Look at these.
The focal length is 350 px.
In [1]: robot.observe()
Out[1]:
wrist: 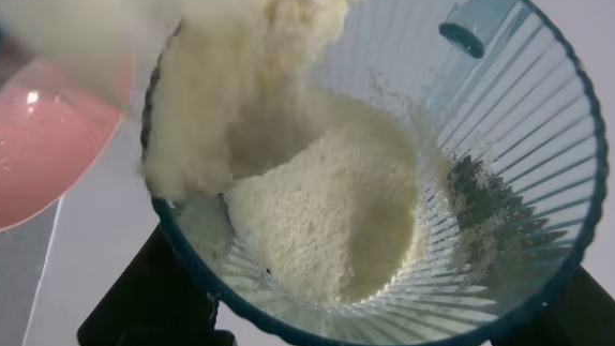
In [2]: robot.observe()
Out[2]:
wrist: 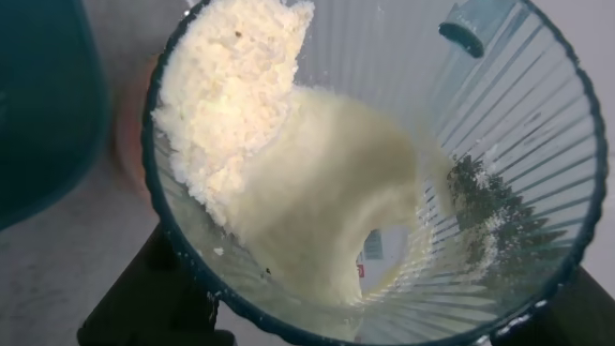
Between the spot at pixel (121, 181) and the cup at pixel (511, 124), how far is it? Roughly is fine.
0.29m.
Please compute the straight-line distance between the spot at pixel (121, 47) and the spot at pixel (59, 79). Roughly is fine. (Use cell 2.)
0.13m.
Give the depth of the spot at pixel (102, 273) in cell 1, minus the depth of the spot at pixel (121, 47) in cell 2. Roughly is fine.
0.26m.
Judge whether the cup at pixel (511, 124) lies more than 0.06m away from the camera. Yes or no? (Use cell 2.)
Yes.
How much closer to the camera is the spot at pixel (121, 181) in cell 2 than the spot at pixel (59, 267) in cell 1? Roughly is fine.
0.27m.
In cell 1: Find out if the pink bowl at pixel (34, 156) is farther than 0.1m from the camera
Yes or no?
Yes.
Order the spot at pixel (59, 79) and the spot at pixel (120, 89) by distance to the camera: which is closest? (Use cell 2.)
The spot at pixel (59, 79).
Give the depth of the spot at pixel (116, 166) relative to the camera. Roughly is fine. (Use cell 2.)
0.28m.
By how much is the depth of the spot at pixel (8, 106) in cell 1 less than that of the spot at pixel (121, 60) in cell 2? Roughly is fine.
0.04m.
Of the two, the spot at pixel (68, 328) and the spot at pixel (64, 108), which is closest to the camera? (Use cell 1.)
The spot at pixel (64, 108).
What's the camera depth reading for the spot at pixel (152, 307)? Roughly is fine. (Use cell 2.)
0.07m.
